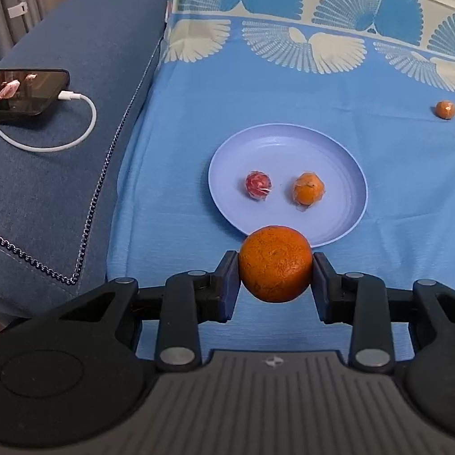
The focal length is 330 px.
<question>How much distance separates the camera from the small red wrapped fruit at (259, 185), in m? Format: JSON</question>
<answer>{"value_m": 0.396}</answer>
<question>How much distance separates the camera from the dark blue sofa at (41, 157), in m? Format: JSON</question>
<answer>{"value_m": 0.244}</answer>
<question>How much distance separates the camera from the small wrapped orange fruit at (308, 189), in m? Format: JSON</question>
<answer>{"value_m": 0.395}</answer>
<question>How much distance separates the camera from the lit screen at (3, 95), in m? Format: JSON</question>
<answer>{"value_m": 0.238}</answer>
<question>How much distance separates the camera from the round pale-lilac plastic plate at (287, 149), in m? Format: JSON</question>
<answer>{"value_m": 0.469}</answer>
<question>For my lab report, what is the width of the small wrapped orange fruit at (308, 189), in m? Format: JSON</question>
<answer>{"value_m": 0.041}</answer>
